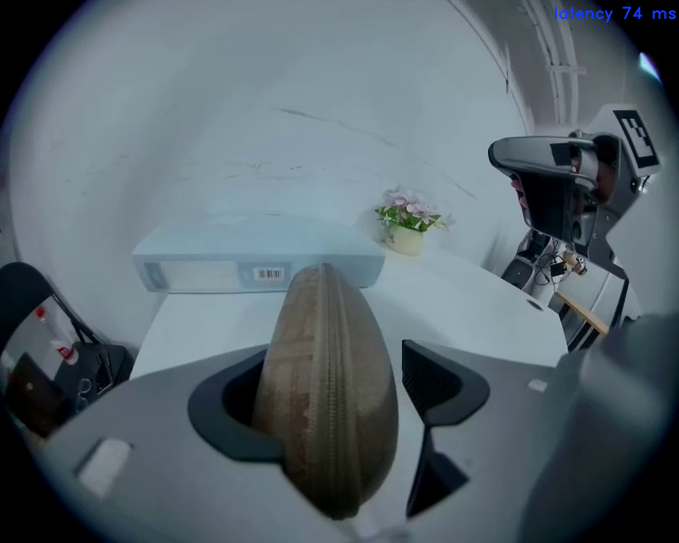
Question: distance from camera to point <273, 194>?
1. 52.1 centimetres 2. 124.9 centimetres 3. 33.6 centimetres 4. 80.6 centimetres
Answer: 3. 33.6 centimetres

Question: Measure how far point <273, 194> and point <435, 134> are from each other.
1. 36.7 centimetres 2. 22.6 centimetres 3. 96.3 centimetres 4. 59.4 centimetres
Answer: 4. 59.4 centimetres

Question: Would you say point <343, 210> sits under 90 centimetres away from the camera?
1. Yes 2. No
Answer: 1. Yes

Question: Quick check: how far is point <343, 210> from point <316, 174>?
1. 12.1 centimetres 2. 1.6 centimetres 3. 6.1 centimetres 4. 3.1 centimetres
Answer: 1. 12.1 centimetres

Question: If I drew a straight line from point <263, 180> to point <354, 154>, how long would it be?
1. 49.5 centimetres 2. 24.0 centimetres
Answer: 2. 24.0 centimetres

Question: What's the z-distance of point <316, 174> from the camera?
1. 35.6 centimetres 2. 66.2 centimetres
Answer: 1. 35.6 centimetres

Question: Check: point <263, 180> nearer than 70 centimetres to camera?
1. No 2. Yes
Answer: 2. Yes

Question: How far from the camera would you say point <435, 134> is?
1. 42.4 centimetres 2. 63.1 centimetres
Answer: 1. 42.4 centimetres

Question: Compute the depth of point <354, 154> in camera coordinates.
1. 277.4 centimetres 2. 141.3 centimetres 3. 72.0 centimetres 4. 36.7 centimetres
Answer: 4. 36.7 centimetres

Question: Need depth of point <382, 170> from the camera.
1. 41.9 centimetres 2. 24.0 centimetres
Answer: 1. 41.9 centimetres

